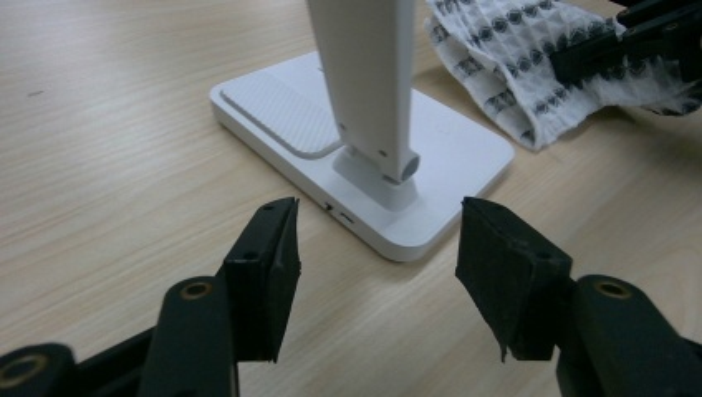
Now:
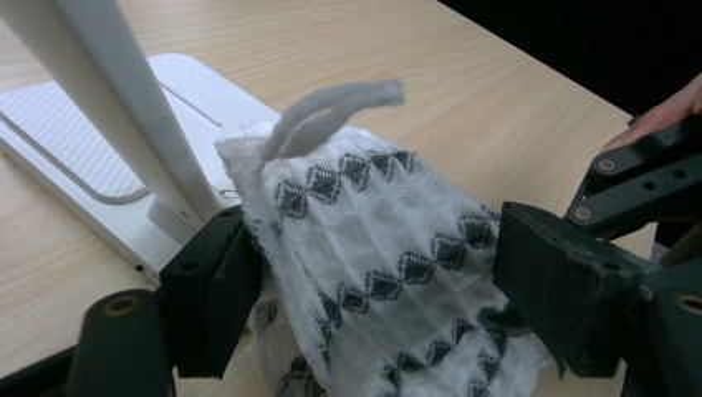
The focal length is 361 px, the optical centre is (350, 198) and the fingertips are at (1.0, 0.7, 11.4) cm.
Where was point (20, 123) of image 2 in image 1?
[239, 101]
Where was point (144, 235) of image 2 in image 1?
[332, 182]
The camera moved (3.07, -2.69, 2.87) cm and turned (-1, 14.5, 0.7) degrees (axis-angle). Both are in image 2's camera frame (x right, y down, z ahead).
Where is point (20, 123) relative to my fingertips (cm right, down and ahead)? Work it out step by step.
Match in image 1: (239, 101)
Lens distortion: small
Without the rotation = (239, 101) rotated by (1, -14.5, -0.7) degrees = (126, 84)
Parallax in x = 126 - 20 = 106 px
Pixels from centre = 126 - 350 = -224 px
Depth = (focal length · move right - pixels from centre · move ahead) / parallax = (361 · 3.07 - (-224) · 2.87) / 106 = (1108.27 - (-642.88)) / 106 = 1751.15 / 106 = 16.5 cm
Right of the camera ≈ -15.3 cm
Down from the camera ≈ -3.5 cm
From the fingertips = (right, down, depth) - fingertips = (-15.3, -3.5, 16.5) - (1.0, 0.7, 11.4) = (-16.3, -4.2, 5.1) cm
If I closed now, would that point be between the fingertips? no
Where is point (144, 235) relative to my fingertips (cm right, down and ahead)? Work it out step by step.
Match in image 1: (332, 182)
Lens distortion: small
Without the rotation = (332, 182) rotated by (1, -14.5, -0.7) degrees = (237, 176)
Parallax in x = 237 - 144 = 93 px
Pixels from centre = 237 - 350 = -113 px
Depth = (focal length · move right - pixels from centre · move ahead) / parallax = (361 · 3.07 - (-113) · 2.87) / 93 = (1108.27 - (-324.31)) / 93 = 1432.58 / 93 = 15.4 cm
Right of the camera = (x - centre x) · depth / focal length = (144 - 350) · 15.4 / 361 = -8.8 cm
Down from the camera = (y - centre y) · depth / focal length = (235 - 198) · 15.4 / 361 = 1.6 cm
From the fingertips = (right, down, depth) - fingertips = (-8.8, 1.6, 15.4) - (1.0, 0.7, 11.4) = (-9.8, 0.9, 4.0) cm
If I closed now, would that point be between the fingertips? no
